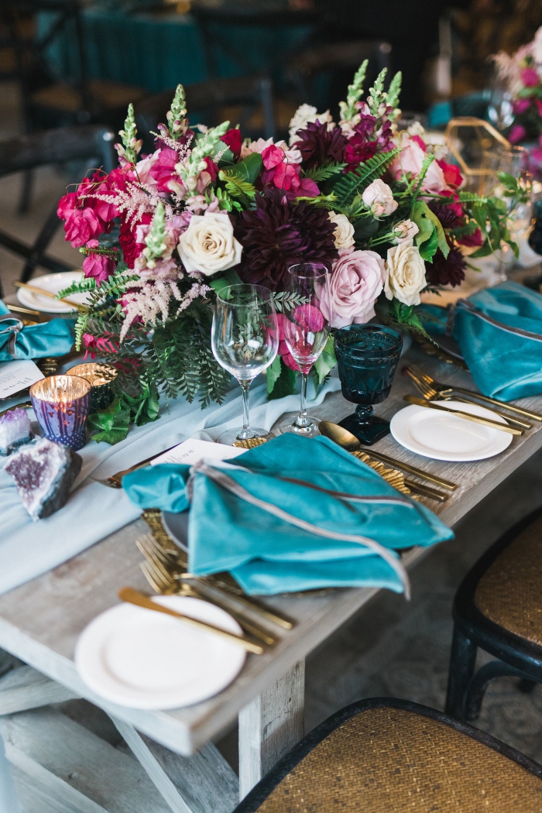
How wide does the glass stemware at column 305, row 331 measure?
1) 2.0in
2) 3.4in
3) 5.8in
1)
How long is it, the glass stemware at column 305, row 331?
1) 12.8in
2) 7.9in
2)
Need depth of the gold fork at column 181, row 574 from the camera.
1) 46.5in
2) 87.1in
1)
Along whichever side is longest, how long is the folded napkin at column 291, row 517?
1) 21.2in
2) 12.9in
2)
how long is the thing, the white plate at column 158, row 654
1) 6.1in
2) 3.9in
1)
